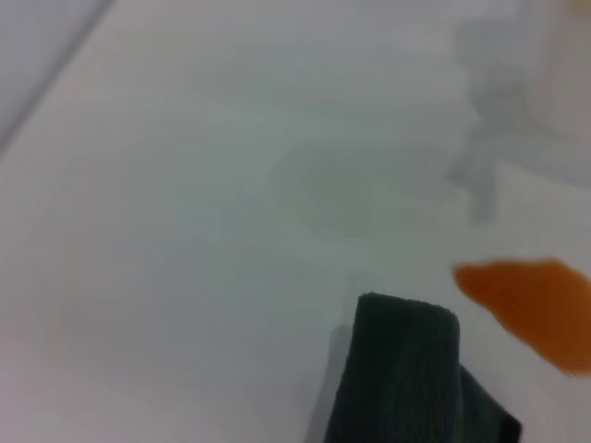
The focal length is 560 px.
From the surface at (x=248, y=191) to the surface at (x=550, y=410) it is 7 in.
A straight line from the surface at (x=340, y=144) to the surface at (x=547, y=180) would be 4 in long.
From the lens, the surface at (x=340, y=144) is about 13 in away.
The vector from the surface at (x=366, y=114) to the surface at (x=223, y=284) has a length of 5 in.
The surface at (x=523, y=17) lies at roughly 15 in from the camera.
The distance between the lens and the surface at (x=366, y=114) is 13 in.
From the viewpoint of this photo, the surface at (x=223, y=284) is 11 in away.
